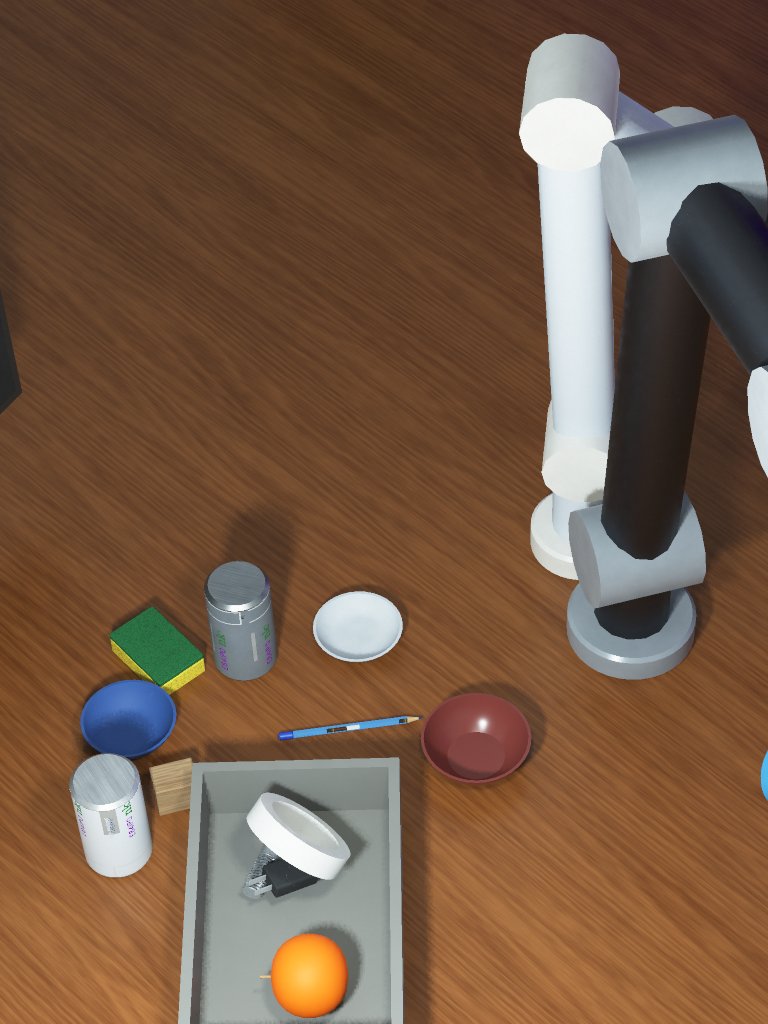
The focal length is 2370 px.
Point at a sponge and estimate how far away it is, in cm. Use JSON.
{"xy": [157, 651], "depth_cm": 244.3}
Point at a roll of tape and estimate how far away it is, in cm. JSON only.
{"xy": [298, 836], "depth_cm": 218.8}
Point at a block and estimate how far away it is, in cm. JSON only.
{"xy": [172, 785], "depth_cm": 231.7}
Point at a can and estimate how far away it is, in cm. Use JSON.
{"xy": [111, 814], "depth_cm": 221.2}
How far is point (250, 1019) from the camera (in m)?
2.187
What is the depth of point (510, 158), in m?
2.981
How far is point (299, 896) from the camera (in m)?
2.272
